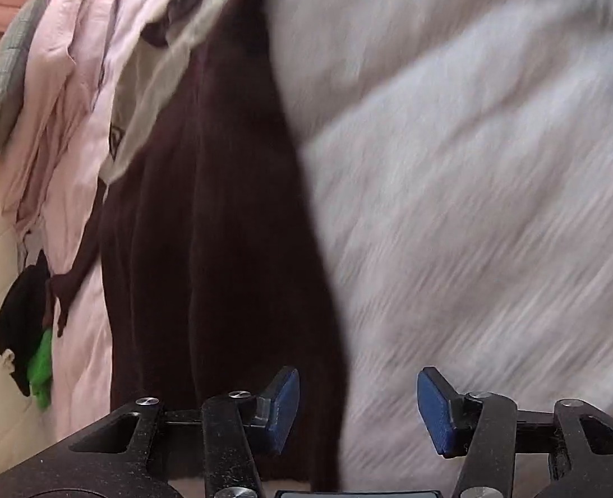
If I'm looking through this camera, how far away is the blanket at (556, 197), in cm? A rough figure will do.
14 centimetres.

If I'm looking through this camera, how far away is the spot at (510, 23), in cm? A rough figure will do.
17 centimetres.

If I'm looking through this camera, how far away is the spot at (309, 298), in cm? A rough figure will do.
22 centimetres.

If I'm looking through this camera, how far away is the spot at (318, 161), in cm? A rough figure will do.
24 centimetres.

